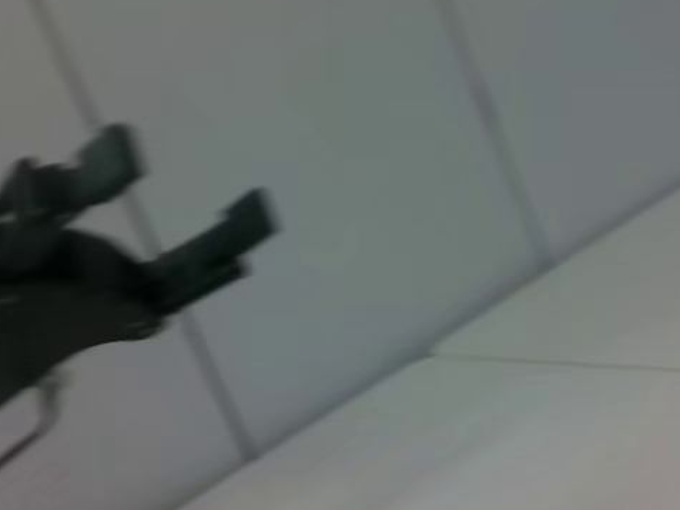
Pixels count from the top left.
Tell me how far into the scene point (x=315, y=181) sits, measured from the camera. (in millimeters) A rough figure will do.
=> 809mm
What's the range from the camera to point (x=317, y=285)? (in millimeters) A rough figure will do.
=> 808mm
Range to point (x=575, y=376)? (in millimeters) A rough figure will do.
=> 633mm
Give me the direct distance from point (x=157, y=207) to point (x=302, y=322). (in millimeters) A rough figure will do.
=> 171mm
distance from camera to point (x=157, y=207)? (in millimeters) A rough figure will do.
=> 741mm
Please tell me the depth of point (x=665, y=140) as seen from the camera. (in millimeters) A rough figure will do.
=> 992mm
